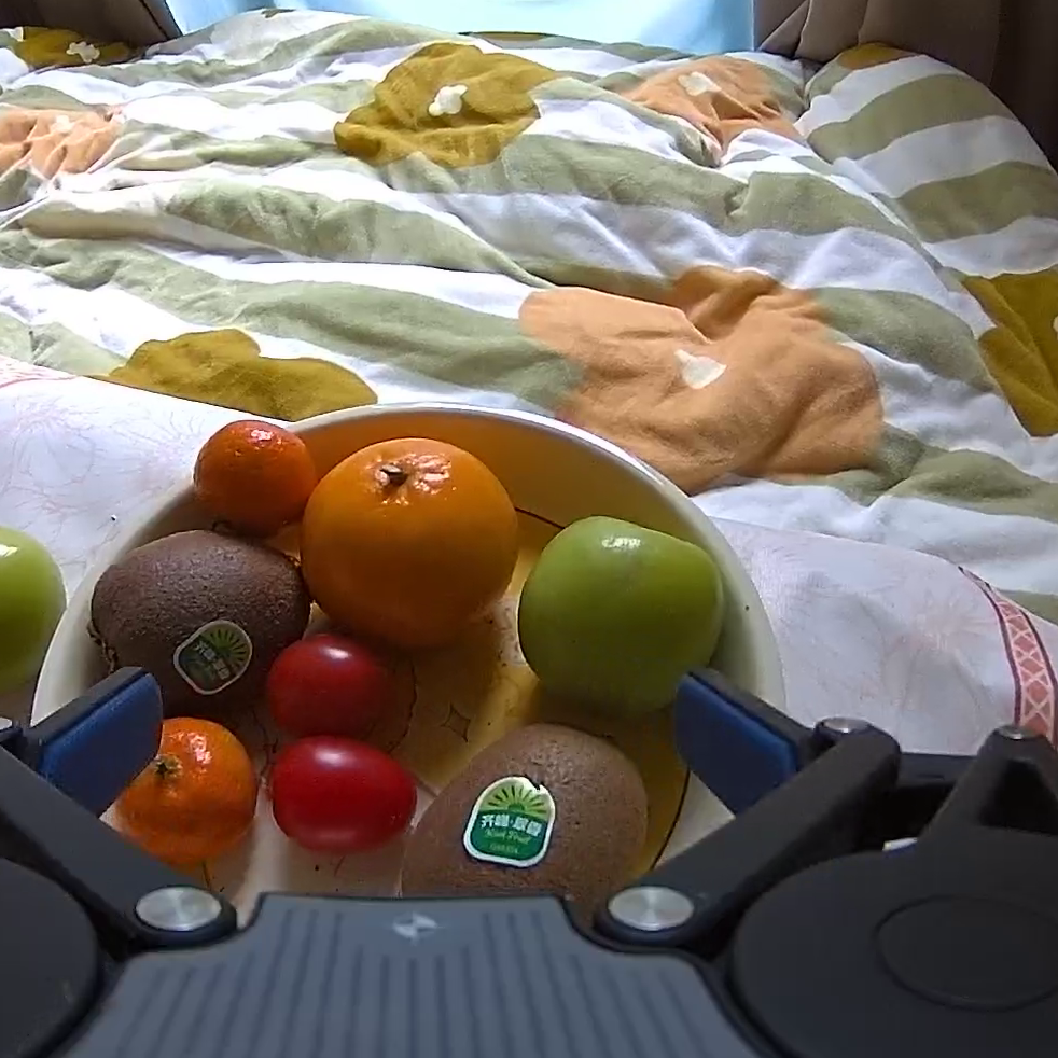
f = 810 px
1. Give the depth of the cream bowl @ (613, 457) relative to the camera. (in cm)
About 24.0 cm.
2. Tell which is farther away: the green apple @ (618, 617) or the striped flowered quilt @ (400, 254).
The striped flowered quilt.
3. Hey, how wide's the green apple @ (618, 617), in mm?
About 53 mm.
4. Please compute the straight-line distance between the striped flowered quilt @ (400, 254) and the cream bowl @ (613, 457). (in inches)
About 20.6 in.
